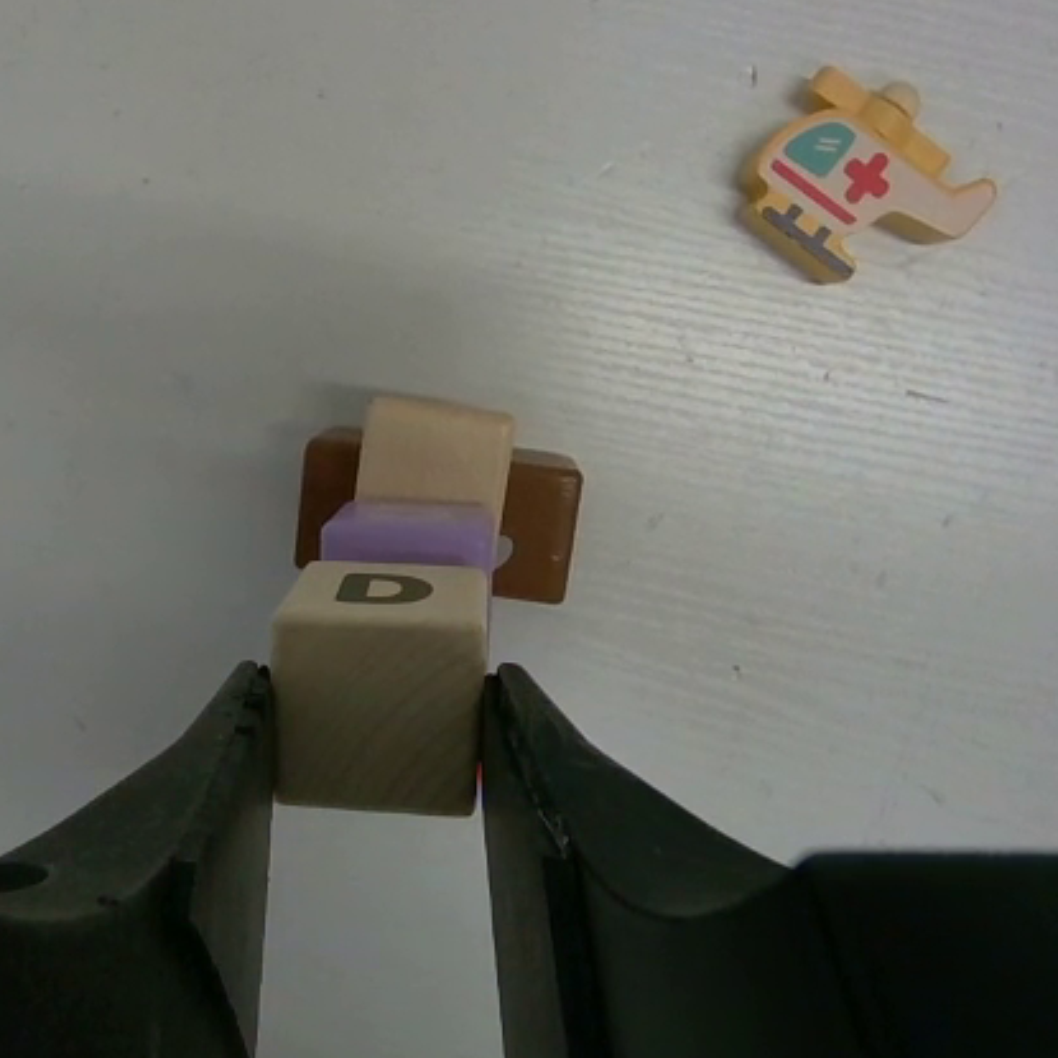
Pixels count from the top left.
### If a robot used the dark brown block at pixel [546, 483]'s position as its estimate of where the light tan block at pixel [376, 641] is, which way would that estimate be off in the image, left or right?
right

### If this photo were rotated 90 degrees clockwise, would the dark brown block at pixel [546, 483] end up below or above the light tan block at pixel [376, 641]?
below

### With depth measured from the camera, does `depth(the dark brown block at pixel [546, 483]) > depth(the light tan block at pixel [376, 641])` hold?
yes

